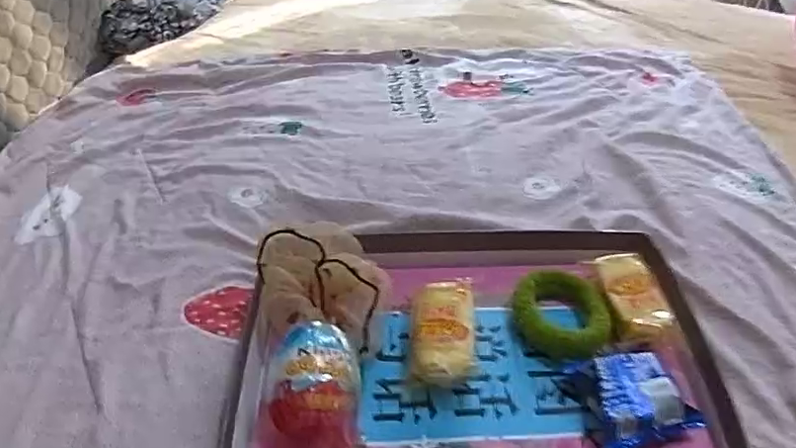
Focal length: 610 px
Is the yellow rice-cracker packet at (441,307) narrow enough for the jaws at an opening of 7cm? Format: JSON
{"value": true}

Hey, how would you shift the yellow rice-cracker packet at (441,307) so it ends up where the blue snack packet at (639,409) is? Use the camera's left/right, up/down and forward/back. Answer in cm. Positive means right and down and forward. Format: JSON
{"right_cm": 11.3, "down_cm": 6.1, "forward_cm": -6.5}

